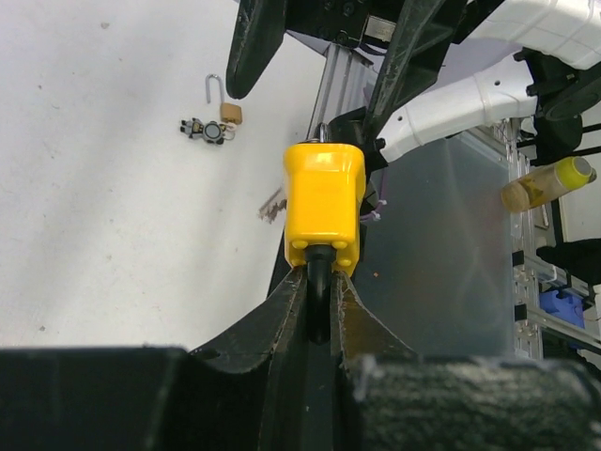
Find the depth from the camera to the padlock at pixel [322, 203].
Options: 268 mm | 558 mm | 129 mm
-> 129 mm
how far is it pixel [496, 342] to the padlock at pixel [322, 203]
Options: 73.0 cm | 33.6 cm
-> 73.0 cm
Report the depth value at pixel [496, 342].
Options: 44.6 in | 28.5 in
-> 28.5 in
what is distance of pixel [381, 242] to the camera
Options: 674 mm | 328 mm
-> 674 mm
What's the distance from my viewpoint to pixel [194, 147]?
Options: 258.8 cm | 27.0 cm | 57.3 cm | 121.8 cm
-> 57.3 cm
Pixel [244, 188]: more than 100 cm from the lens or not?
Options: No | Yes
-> No
